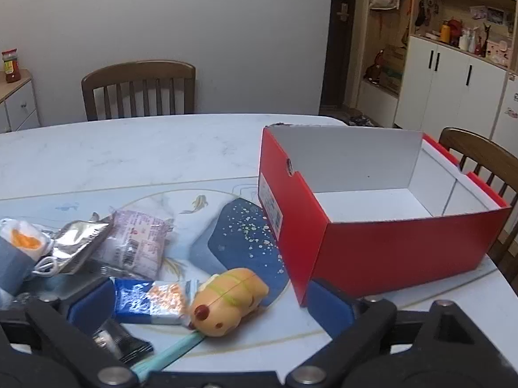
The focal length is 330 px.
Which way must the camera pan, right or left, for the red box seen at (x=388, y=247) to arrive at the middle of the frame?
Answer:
right
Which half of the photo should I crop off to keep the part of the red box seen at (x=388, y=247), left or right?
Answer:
left
